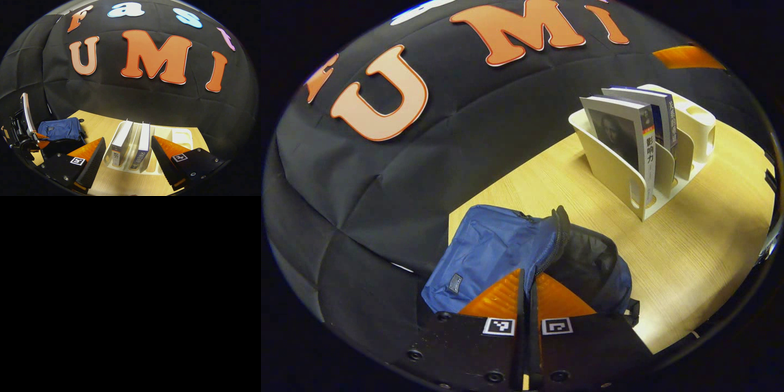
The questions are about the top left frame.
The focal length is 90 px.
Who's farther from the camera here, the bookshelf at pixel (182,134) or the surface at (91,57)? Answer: Out of the bookshelf at pixel (182,134) and the surface at (91,57), the one further from the camera is the surface at (91,57).
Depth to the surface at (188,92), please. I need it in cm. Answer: From where the picture was taken, the surface at (188,92) is about 45.3 centimeters away.
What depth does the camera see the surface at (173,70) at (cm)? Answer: The surface at (173,70) lies at roughly 40.9 centimeters from the camera.
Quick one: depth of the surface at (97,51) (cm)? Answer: The surface at (97,51) is at a depth of 44.4 centimeters.
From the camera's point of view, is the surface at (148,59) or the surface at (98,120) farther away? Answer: For the surface at (98,120) versus the surface at (148,59), the deeper object is the surface at (98,120).
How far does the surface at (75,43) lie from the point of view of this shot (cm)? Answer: The depth at the surface at (75,43) is 42.0 centimeters.
